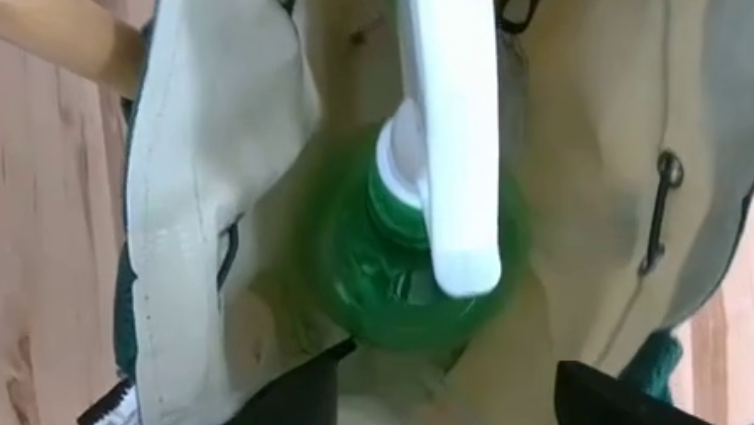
**If the wooden handle near (39,14) were knocked directly away from the bottle near (430,158), would it slide toward the right or left edge of the picture?**
left

**To give the wooden handle near (39,14) more sideways clearance from the bottle near (430,158), which way should the wooden handle near (39,14) be slid in the image, right or left?**
left

